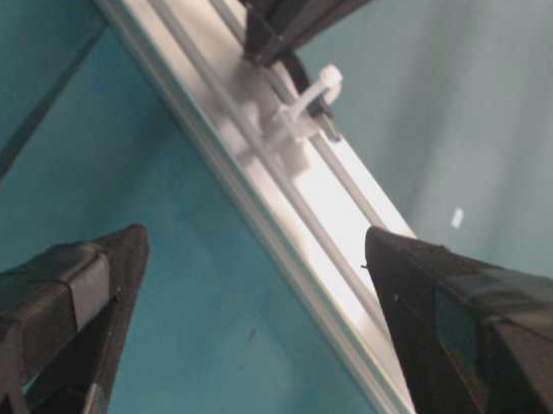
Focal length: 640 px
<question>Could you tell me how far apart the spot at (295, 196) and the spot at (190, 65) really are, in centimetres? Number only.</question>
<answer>8.4</answer>
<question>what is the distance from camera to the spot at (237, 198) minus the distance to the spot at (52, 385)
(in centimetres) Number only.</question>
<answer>19.3</answer>
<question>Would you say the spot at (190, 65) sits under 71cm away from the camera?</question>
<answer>yes</answer>
